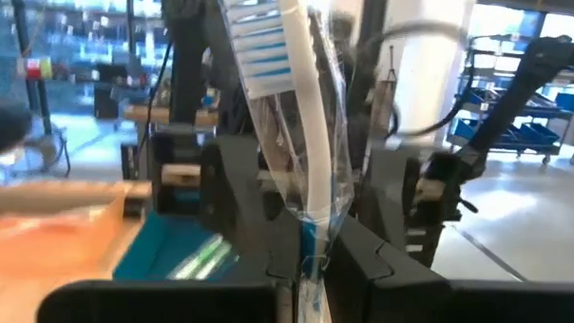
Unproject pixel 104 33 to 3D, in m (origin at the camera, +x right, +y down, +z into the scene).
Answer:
(-2.189, -1.530, 3.647)

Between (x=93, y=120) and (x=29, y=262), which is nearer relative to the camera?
(x=29, y=262)

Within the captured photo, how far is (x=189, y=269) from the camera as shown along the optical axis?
46.1cm

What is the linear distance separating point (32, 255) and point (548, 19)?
18.987 ft

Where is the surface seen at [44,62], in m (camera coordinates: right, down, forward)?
(-2.768, -1.133, 3.464)

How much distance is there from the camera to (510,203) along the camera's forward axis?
10.296ft

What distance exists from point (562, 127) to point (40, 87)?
6788mm

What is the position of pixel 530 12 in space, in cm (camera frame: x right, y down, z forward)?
(330.5, -201.7, 416.3)

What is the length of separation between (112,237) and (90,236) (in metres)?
0.07

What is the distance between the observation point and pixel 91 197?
59.4cm

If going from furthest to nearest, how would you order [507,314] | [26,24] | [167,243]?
[26,24] > [167,243] > [507,314]

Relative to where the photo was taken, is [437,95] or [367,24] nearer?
[367,24]

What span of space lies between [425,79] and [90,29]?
426.0 cm

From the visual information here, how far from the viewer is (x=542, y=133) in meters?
4.34

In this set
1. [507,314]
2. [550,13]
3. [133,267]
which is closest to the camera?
[507,314]

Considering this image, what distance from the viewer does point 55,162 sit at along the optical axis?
9.028ft

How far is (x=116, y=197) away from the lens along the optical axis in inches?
23.50

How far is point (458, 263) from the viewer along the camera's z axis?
6.769 ft

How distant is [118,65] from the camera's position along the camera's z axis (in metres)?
3.73

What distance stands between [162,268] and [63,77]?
163.06 inches

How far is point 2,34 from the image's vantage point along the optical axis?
11.378ft

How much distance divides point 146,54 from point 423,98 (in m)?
3.66

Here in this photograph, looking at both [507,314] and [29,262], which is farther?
[29,262]
